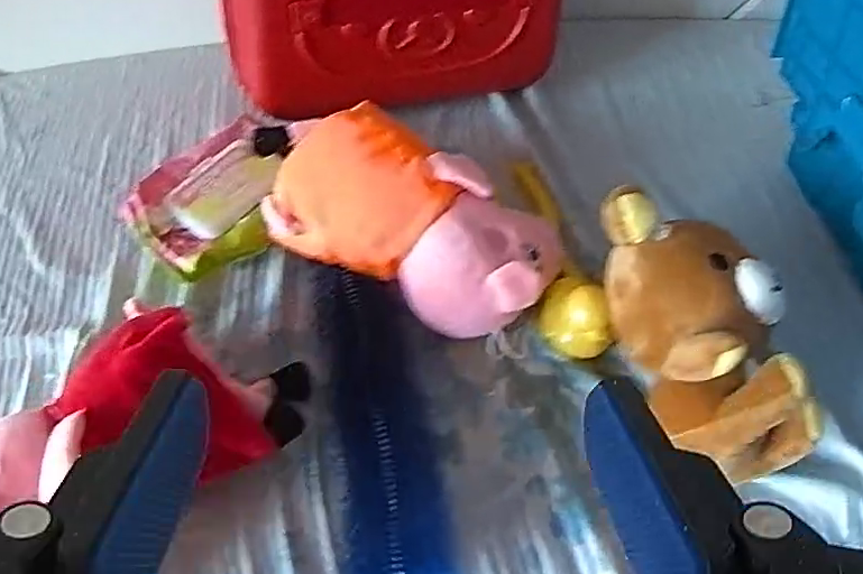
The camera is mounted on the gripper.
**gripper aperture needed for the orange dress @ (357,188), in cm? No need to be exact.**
around 10 centimetres

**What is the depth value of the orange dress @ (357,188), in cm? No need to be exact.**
around 43 centimetres

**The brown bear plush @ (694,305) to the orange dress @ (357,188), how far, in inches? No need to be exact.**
around 8 inches

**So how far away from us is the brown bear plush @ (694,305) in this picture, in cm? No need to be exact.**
around 36 centimetres

